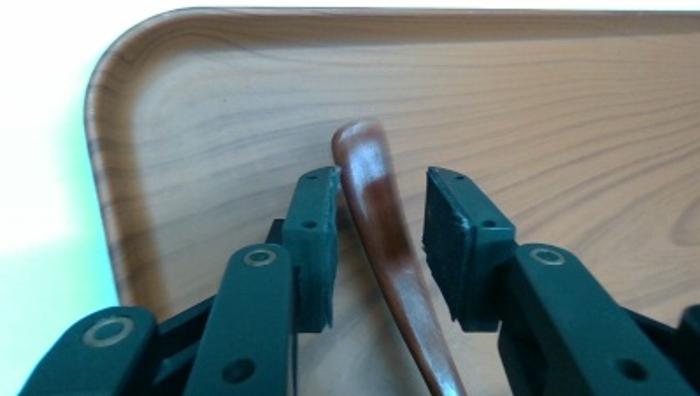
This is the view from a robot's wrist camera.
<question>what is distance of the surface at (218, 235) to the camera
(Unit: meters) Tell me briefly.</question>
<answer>The camera depth at the surface at (218, 235) is 0.102 metres.</answer>
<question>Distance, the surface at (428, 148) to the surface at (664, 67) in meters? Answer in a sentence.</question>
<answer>Going straight from the surface at (428, 148) to the surface at (664, 67) covers 0.180 metres.</answer>
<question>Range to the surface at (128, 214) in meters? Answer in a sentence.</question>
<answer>The estimated depth of the surface at (128, 214) from the camera is 0.095 metres.</answer>
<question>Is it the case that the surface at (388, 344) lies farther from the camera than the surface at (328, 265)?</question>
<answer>Yep.</answer>
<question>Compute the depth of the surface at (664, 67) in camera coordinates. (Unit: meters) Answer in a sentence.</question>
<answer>The surface at (664, 67) lies at roughly 0.214 metres from the camera.</answer>
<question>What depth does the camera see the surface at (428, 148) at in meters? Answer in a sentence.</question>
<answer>Relative to the camera, the surface at (428, 148) sits at a depth of 0.136 metres.</answer>
